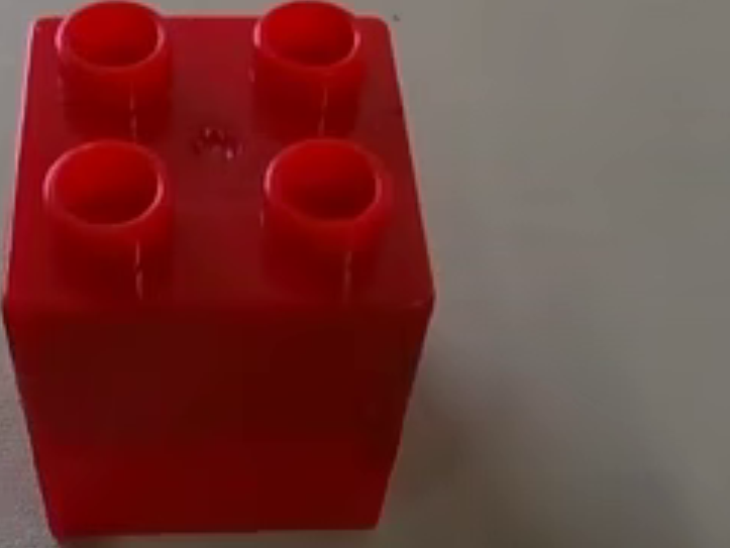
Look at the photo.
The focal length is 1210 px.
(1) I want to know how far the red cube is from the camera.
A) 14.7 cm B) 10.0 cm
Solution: B
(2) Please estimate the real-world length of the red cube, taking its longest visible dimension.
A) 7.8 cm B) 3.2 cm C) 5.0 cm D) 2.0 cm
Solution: C
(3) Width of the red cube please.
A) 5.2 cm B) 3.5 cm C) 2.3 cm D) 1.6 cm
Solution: B
